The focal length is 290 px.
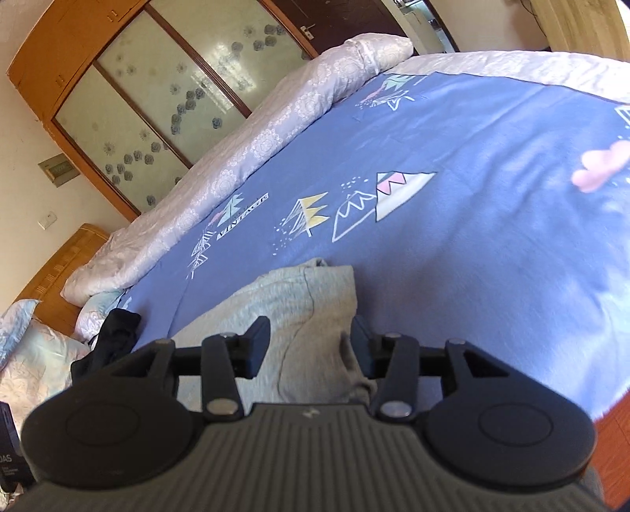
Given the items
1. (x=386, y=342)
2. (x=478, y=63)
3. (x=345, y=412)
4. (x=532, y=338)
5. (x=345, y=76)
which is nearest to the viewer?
(x=345, y=412)

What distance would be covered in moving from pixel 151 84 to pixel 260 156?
1.747m

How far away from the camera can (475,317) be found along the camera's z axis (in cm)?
15.8

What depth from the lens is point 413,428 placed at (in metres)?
0.050

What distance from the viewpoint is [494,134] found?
0.850ft

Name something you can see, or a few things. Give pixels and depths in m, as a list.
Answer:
- bedspread (472, 235): 0.203 m
- wooden wardrobe (129, 86): 1.734 m
- pants (302, 299): 0.220 m

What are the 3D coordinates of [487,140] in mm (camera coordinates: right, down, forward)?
(199, -123, 262)

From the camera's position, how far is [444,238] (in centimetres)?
22.3

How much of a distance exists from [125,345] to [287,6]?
8.000ft

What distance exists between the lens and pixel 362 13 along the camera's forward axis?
1.838 meters

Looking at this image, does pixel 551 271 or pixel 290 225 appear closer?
pixel 551 271

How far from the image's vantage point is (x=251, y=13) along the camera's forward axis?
1605mm

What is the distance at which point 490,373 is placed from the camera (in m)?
0.067

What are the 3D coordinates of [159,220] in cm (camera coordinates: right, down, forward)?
(-75.1, -15.5, 132.4)

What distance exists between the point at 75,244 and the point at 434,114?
6.722 feet

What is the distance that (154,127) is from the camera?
1.970m

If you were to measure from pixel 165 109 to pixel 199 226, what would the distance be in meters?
1.665

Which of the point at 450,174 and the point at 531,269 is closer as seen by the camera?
the point at 531,269
